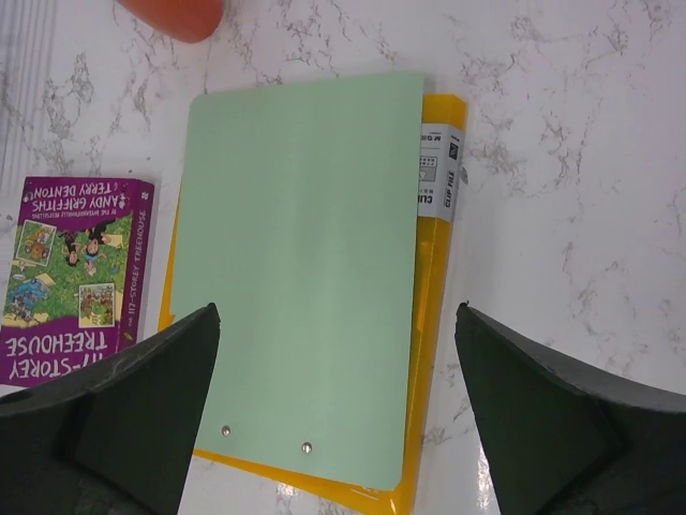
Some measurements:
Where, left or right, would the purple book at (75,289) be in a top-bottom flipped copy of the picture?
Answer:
left
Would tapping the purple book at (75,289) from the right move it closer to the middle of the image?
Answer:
no
